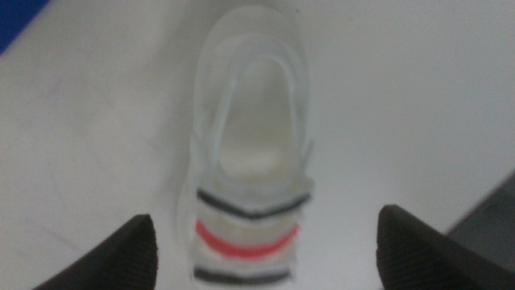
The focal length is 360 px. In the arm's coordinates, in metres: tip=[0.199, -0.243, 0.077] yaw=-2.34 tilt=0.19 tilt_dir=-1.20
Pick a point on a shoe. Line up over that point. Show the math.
Shoe: at (252, 152)
Where the gripper would land: (270, 225)
Offset right in the picture ≈ -0.003 m
Offset up in the picture ≈ 0.021 m
Picture right, in the arm's axes = (cos(yaw), sin(yaw)) = (cos(-2.34), sin(-2.34)) = (-0.696, -0.718)
Picture up, in the arm's axes = (-sin(yaw), cos(yaw)) = (0.718, -0.696)
Move = offset right × picture right + offset up × picture up = -0.003 × (-0.696, -0.718) + 0.021 × (0.718, -0.696) = (0.017, -0.012) m
New position = tip + move = (0.199, -0.243) + (0.017, -0.012) = (0.216, -0.255) m
Length of the move = √(0.017² + (-0.012)²) = 0.021 m
Lined up already (within 0.02 m)? 0.021 ≥ 0.02, so no
